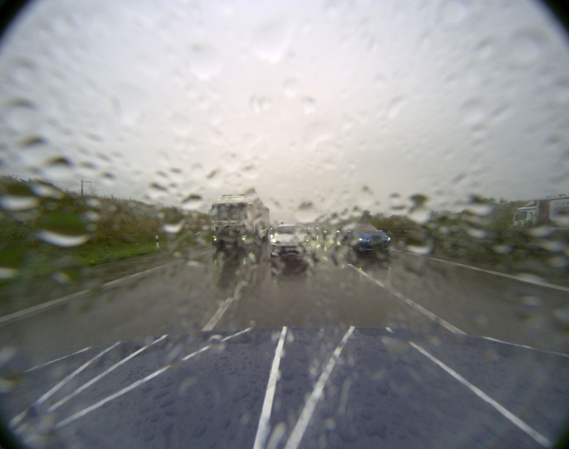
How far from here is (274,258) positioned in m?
8.38

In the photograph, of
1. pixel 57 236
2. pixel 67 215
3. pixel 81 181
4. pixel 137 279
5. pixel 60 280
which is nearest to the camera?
pixel 137 279

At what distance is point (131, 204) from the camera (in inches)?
869

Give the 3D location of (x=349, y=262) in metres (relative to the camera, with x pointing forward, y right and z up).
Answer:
(8.51, 2.72, -1.54)

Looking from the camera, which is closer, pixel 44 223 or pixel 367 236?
pixel 367 236

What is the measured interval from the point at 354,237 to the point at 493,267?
513cm

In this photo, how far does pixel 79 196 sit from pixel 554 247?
93.0 feet

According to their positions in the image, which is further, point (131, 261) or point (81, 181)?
point (81, 181)

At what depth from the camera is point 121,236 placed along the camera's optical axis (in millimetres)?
14981

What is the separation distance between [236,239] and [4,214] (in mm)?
12230

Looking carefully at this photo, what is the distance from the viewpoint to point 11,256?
29.9ft

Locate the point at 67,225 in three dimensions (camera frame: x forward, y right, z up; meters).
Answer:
(11.98, -13.10, 0.06)

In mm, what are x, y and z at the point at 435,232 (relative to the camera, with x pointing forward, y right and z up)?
(9784, 7354, -309)

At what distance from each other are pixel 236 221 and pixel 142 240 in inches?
388

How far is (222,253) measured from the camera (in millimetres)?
12484

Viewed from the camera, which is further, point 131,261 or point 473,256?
point 131,261

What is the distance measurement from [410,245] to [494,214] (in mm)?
36298

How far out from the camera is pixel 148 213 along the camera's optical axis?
2295 cm

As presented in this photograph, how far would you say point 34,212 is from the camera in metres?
12.5

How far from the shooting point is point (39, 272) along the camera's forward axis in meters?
7.50

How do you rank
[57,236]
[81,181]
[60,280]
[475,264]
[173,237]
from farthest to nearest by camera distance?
[81,181]
[173,237]
[57,236]
[60,280]
[475,264]

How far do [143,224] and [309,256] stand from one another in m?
18.4

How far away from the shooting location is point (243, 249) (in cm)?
1378
